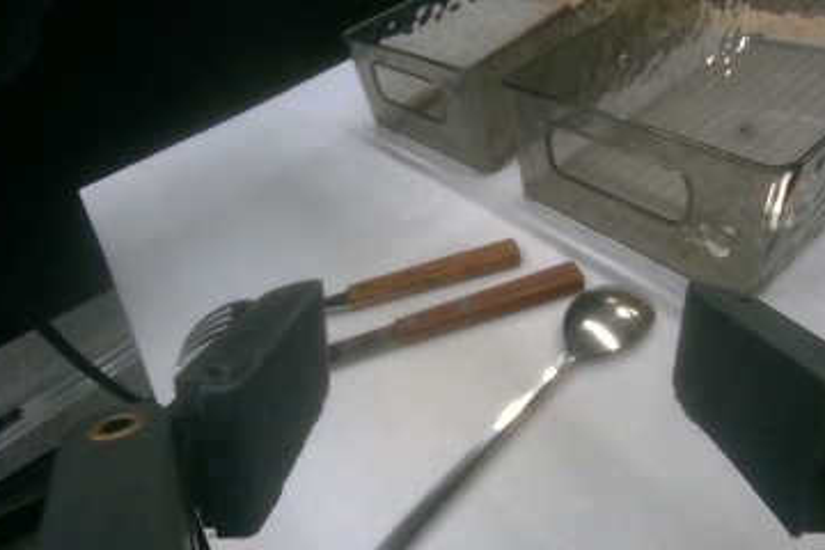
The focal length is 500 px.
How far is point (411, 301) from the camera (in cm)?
27.5
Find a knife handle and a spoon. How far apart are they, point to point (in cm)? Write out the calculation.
Knife handle: at (551, 283), depth ~ 25.0 cm
Spoon: at (608, 315), depth ~ 23.9 cm
Gap across the image ~ 3.0 cm
Depth gap = 25.0 - 23.9 = 1.1 cm
Distance = sqrt(gap across the image**2 + depth gap**2) = sqrt(3.0**2 + 1.1**2) = 3.2 cm
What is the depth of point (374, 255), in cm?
31.0
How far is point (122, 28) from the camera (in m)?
0.99
